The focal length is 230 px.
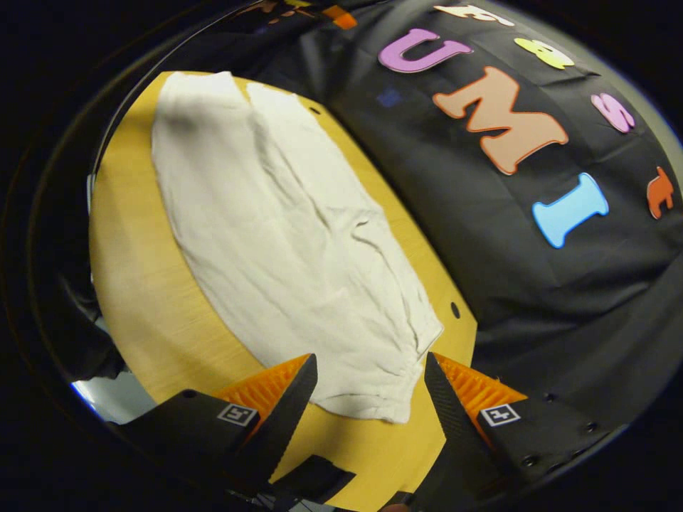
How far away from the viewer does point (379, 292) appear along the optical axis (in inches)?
13.25

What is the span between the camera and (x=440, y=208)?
2.217 ft

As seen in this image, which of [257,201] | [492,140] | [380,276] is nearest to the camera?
[257,201]

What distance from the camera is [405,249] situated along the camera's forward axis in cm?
56.4

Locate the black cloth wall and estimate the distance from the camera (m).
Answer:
[556, 299], 0.510 m

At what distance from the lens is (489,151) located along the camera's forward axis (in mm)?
530

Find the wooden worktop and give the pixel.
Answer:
[136, 284]

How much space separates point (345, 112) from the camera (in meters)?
0.681

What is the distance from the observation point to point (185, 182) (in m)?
0.206

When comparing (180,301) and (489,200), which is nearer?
(180,301)

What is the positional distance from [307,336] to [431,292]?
1.346 feet

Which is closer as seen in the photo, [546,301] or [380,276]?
[380,276]

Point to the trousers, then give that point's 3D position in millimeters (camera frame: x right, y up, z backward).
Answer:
(286, 242), at (-67, 19, -272)

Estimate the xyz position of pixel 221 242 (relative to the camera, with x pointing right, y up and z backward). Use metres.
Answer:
(-0.123, 0.016, -0.212)

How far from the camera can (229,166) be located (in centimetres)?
26.7

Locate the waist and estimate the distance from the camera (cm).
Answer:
(385, 387), 23.5 cm

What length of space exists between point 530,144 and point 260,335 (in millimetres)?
842

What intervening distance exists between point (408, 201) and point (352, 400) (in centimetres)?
71.3

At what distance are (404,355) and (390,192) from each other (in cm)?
60.4

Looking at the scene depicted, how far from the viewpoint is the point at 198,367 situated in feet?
0.436

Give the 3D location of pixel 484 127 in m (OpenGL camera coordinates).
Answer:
(0.419, 0.461, -0.502)
